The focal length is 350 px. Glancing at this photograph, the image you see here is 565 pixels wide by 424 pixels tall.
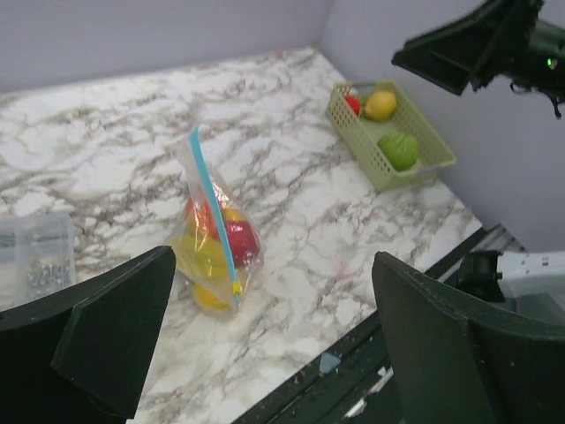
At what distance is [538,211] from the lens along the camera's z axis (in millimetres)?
783

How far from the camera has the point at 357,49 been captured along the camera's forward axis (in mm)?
993

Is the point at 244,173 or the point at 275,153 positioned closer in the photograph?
the point at 244,173

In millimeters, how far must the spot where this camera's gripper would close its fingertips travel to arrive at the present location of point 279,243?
507

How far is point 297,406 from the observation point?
514 mm

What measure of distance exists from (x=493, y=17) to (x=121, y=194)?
58.5 centimetres

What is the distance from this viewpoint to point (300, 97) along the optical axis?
91.3cm

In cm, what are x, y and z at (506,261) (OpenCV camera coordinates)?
(37.0, 7.5, 57.3)

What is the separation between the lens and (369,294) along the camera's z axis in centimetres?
65.3

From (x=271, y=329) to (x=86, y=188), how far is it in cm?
40.3

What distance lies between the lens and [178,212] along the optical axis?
628 millimetres

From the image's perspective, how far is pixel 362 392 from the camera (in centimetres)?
55.2

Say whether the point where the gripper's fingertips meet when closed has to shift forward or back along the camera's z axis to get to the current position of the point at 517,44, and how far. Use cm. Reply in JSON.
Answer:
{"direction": "forward", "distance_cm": 17.2}

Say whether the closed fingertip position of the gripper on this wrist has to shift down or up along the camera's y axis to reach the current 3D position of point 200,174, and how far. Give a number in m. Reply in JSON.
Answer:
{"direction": "up", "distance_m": 0.070}

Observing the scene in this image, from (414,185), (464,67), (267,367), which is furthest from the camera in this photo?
(414,185)

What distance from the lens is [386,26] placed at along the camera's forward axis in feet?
2.949

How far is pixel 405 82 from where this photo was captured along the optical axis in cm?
91.1

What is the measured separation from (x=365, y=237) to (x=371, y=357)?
0.239 m

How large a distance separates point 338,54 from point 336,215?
0.584m

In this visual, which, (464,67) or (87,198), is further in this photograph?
(87,198)

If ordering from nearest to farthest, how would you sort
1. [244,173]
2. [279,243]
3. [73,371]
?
[73,371], [279,243], [244,173]

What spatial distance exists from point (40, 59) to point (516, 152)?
3.299 feet

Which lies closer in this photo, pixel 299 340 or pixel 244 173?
pixel 299 340

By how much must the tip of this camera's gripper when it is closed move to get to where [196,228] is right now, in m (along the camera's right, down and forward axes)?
(-0.120, -0.001, 0.347)

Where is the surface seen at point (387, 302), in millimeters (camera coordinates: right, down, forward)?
(37, 31, 125)

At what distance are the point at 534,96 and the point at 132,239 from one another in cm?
83.3

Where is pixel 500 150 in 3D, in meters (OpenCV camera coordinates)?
(0.501, -0.152, 0.793)
